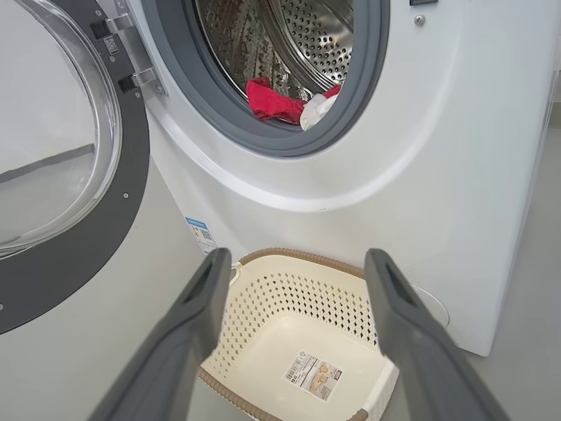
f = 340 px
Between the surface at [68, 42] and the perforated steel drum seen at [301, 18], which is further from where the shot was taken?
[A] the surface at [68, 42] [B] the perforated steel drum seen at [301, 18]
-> B
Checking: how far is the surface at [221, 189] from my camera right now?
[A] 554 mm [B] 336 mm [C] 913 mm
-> A
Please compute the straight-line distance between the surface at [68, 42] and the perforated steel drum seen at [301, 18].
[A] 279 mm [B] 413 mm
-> B
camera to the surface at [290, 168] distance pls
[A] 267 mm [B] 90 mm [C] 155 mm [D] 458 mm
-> D
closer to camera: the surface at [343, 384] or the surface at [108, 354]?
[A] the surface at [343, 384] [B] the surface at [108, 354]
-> A
